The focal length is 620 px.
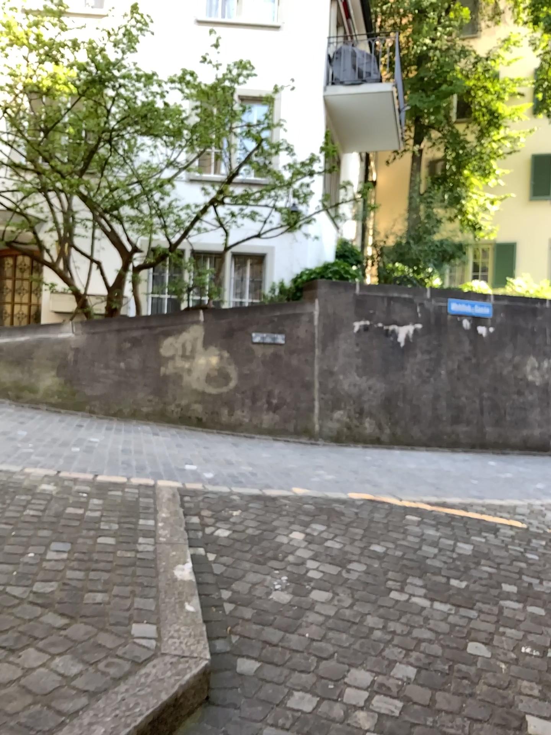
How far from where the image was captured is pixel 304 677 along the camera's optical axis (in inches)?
83.0

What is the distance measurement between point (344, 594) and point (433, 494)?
2256 millimetres

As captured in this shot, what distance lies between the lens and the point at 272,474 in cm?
488

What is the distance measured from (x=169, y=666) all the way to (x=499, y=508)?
10.7 feet

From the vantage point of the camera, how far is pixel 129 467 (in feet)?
14.7

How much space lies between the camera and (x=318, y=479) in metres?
4.83

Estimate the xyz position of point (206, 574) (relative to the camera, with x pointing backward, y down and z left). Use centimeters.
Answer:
(-284, 96, 32)

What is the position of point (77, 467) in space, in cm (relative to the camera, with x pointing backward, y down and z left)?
(-429, 71, 139)

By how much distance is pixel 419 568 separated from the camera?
3068 millimetres

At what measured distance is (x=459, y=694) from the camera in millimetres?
2043

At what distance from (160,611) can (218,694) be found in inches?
14.7

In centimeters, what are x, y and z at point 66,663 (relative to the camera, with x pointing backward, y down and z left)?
(-185, 89, 63)

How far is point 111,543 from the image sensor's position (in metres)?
2.82

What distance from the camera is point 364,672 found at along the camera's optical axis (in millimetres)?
2146

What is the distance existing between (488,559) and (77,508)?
2164 mm

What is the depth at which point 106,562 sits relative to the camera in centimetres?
260
